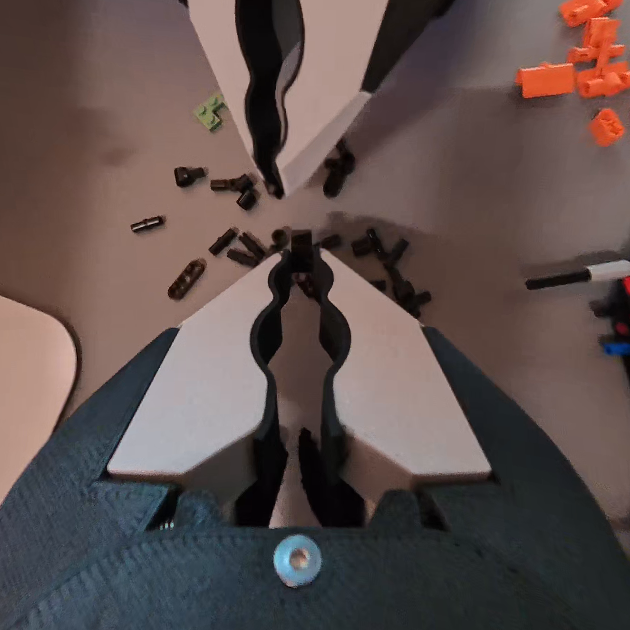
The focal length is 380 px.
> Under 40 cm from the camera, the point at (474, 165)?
Yes
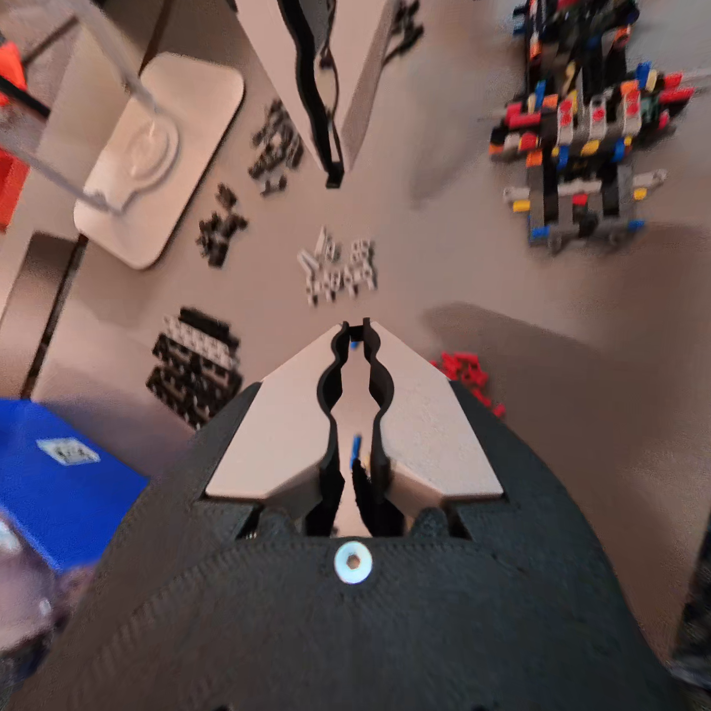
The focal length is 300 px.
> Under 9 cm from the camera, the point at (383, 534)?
No
